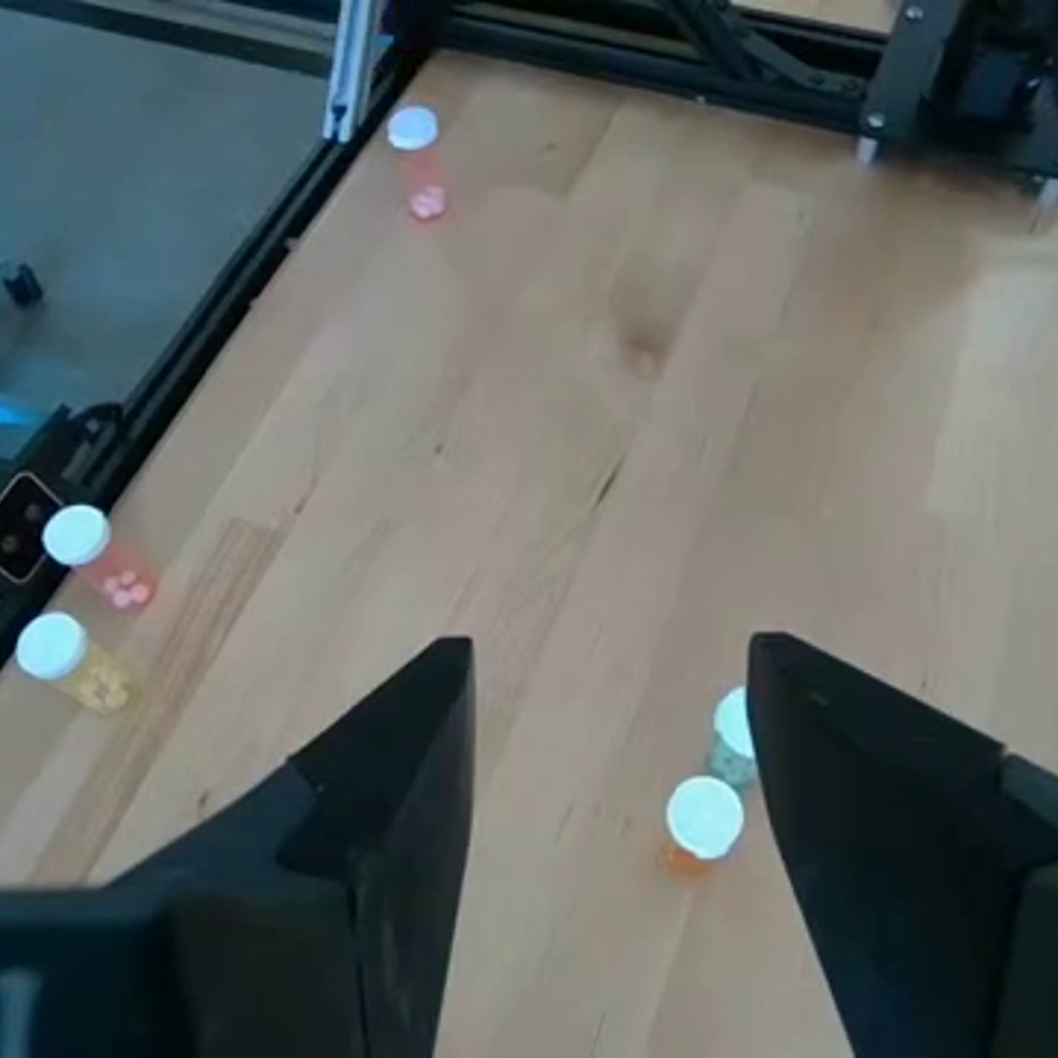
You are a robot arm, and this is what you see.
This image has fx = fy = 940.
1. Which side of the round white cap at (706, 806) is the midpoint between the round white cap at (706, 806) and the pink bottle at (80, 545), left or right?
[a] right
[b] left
[b] left
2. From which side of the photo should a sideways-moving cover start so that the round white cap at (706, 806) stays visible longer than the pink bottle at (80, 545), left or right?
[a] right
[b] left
[b] left
